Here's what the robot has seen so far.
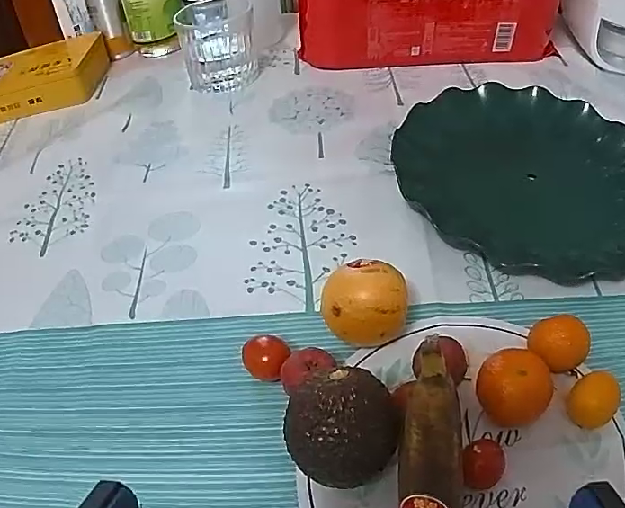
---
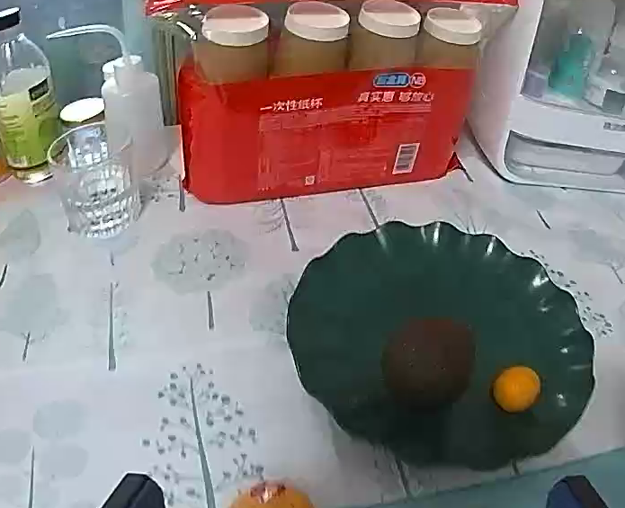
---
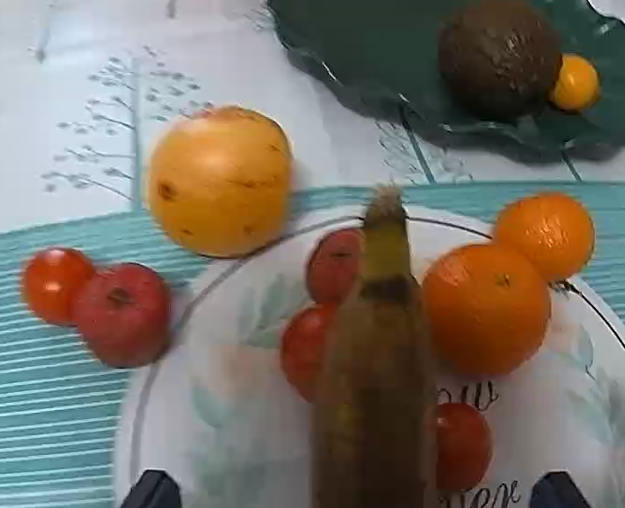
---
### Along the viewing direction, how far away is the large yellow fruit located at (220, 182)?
0.176 metres

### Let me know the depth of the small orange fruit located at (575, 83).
0.265 metres

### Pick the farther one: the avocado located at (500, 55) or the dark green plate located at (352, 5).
the dark green plate

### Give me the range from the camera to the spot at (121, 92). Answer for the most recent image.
0.274 metres

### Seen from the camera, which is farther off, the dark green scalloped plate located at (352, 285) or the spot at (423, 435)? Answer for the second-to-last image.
the dark green scalloped plate located at (352, 285)

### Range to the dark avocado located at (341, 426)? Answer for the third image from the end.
0.251 metres

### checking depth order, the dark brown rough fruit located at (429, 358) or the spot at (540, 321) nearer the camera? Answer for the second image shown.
the dark brown rough fruit located at (429, 358)

